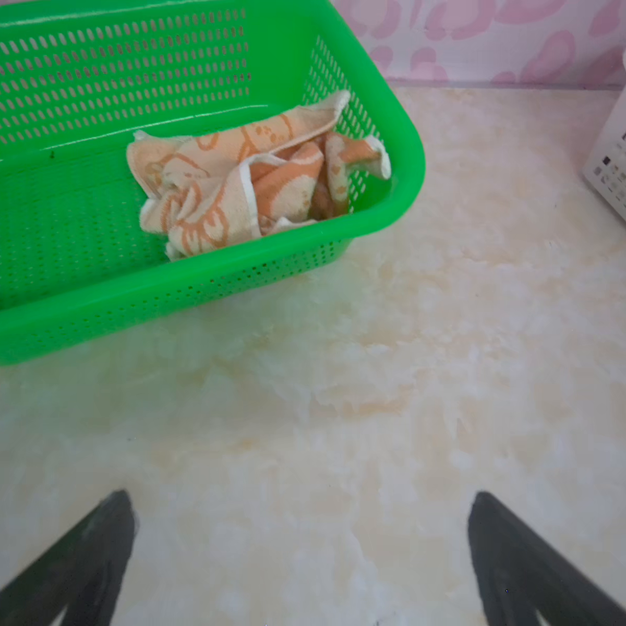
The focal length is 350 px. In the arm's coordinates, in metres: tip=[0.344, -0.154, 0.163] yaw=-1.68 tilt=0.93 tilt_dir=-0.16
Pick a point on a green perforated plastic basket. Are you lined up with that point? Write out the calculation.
Green perforated plastic basket: pixel (81, 314)
Spot straight below the gripper: (278, 505)
Error right in the image: about -0.105 m
Error up in the image: about 0.082 m
Image right, in the arm's axes = (cos(yaw), sin(yaw)) = (cos(-1.68), sin(-1.68)) = (-0.109, -0.994)
Image up, in the arm's axes = (-sin(yaw), cos(yaw)) = (0.994, -0.109)
Move = error right * image right + error up * image up = -0.105 * (-0.109, -0.994) + 0.082 * (0.994, -0.109) = (0.093, 0.095) m
Target = tip + move = (0.344, -0.154) + (0.093, 0.095) = (0.437, -0.059) m
Distance to move = sqrt(0.093^2 + 0.095^2) = 0.133 m
Lined up (within 0.02 m)? 0.133 >= 0.02, so no
